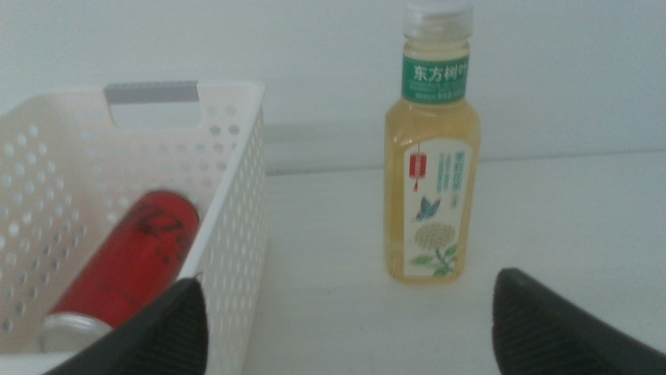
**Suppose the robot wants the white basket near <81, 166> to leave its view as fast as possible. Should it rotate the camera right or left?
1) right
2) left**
1) right

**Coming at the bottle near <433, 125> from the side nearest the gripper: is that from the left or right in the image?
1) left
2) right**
1) left

